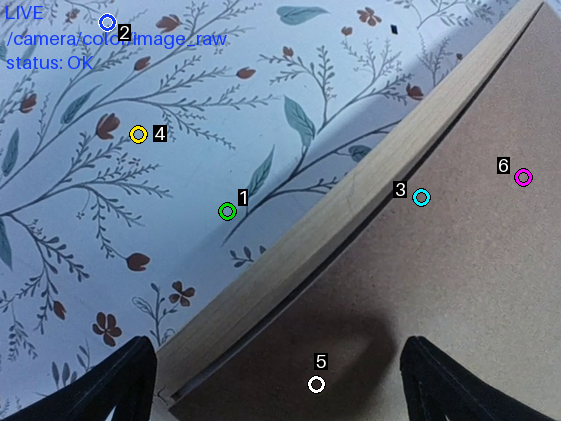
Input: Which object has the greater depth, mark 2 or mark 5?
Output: Mark 2.
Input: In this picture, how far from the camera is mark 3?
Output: 11.8 cm.
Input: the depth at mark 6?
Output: 11.9 cm.
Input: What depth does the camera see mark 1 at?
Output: 13.6 cm.
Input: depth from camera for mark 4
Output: 14.0 cm.
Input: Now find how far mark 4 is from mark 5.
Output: 14.3 cm.
